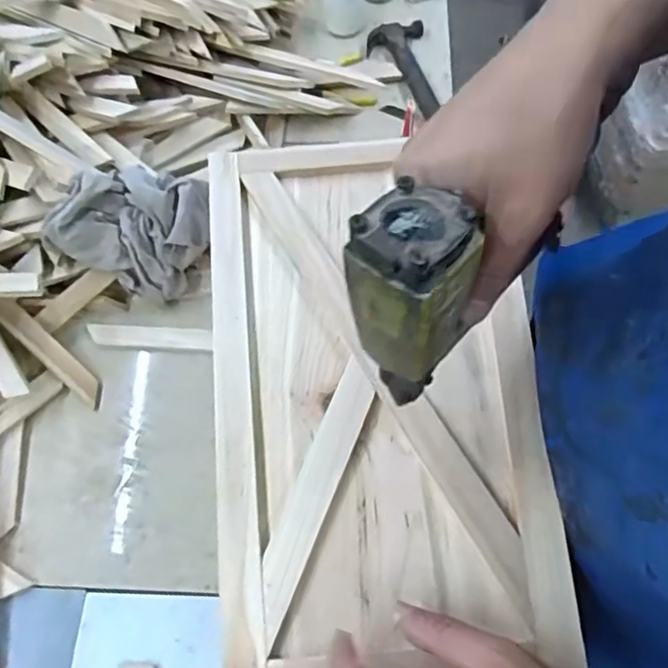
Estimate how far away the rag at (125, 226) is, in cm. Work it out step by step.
Endpoints: (42, 234), (209, 234)
Actual size: about 20.0 cm
Size in pixels = 209 - 42 = 167 px
Focal length: about 590 px
Depth = focal length * actual size / size in pixels = 590 * 20.0 / 167 = 70.7 cm
